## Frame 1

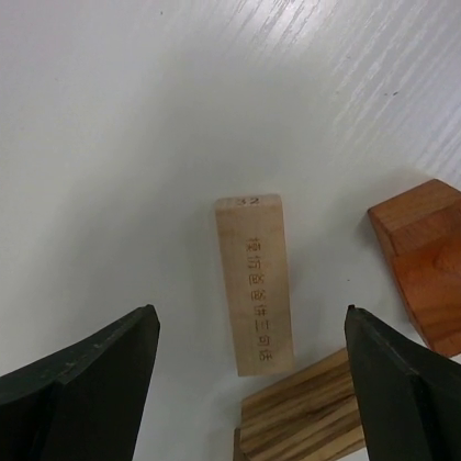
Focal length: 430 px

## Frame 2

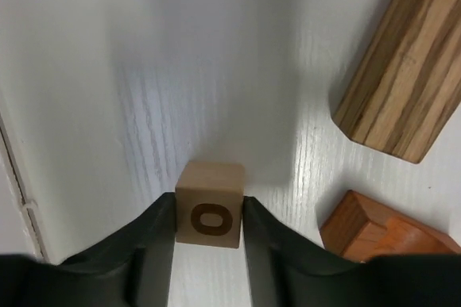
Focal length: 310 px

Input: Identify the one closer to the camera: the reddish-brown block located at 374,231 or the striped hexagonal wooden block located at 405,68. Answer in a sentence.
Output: That's the striped hexagonal wooden block.
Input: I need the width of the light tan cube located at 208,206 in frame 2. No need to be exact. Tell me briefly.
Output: Approximately 3 cm.
